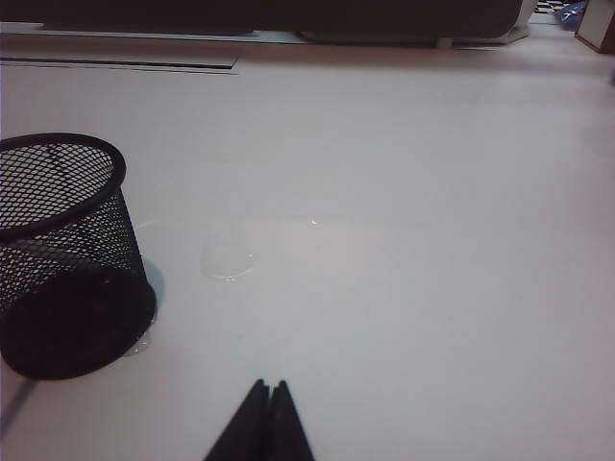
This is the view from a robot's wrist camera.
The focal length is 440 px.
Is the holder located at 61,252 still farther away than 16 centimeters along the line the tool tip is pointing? no
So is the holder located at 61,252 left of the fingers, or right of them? left
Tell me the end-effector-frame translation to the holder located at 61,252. 10.8 centimeters to the left / 3.2 centimeters down / 10.1 centimeters forward
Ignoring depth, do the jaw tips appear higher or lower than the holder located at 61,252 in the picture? lower
